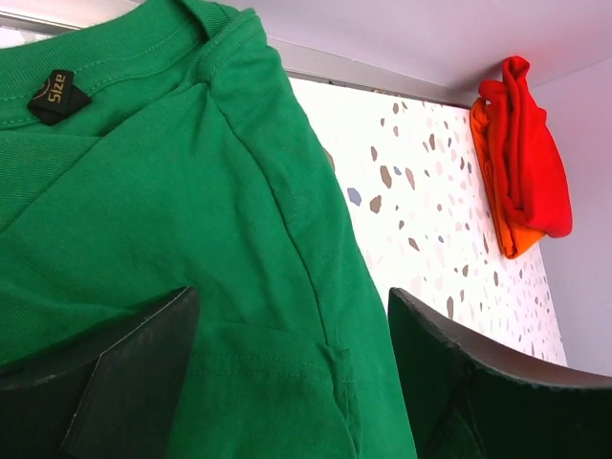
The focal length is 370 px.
Operator: the depth at the surface at <396, 227>?
Robot: Depth: 28.8 cm.
Operator: What's the distance from my viewpoint to the surface at <178, 326>?
Robot: It's 12.5 cm away.
Operator: Camera distance of the surface at <131, 240>?
Robot: It's 13.3 cm away.
Operator: When you look at this photo, can you tell me which of the two, the surface at <483, 195> or the surface at <343, 136>, is positioned farther away from the camera that took it?
Robot: The farther one is the surface at <483, 195>.
Operator: More than 5 cm between the camera and the surface at <5, 177>? (yes/no)
Robot: Yes
Operator: Depth to the surface at <361, 120>, please.
Robot: 27.9 cm or so.
Operator: Q: distance between the surface at <361, 120> and the surface at <343, 136>?
Robot: Just about 3.1 cm.
Operator: Kindly provide the distance between the surface at <5, 177> and the surface at <483, 195>.
Robot: Somewhere around 45.8 cm.
